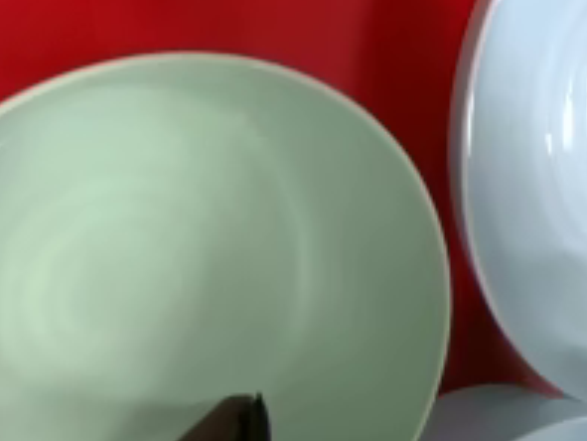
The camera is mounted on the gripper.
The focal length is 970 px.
Say the depth of point (519, 299).
0.272m
Can you tell how far point (144, 144) is from the camera?
0.222m
Could you estimate how far point (534, 359) is from the camera?
0.267m
In this picture, how far from the camera is point (260, 19)?
0.227m
Point (233, 373): less than 0.2m from camera?
No
How much distance separates the camera from point (433, 433)?
0.252m
Point (144, 144) to point (534, 359), how far?
0.122m
